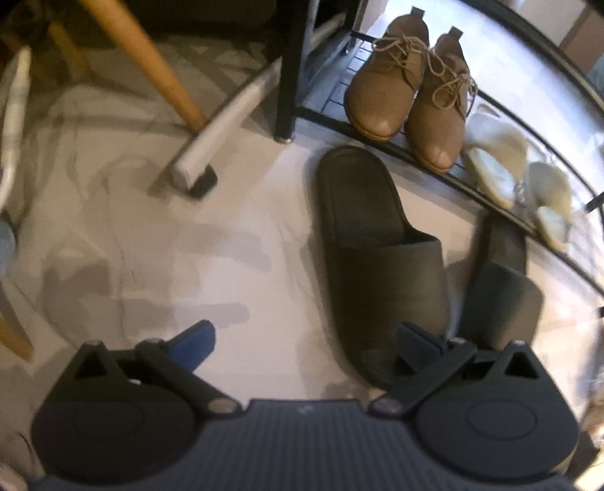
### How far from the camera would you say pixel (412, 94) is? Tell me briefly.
In this image, the depth of pixel (412, 94) is roughly 280 millimetres.

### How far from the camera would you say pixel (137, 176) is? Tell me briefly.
In this image, the depth of pixel (137, 176) is roughly 300 millimetres.

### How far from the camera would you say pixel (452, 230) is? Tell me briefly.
In this image, the depth of pixel (452, 230) is roughly 335 millimetres.

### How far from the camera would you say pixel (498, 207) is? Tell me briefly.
In this image, the depth of pixel (498, 207) is roughly 294 millimetres.

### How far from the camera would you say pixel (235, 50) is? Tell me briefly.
In this image, the depth of pixel (235, 50) is roughly 416 millimetres.

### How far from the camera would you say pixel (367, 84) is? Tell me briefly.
In this image, the depth of pixel (367, 84) is roughly 279 millimetres.

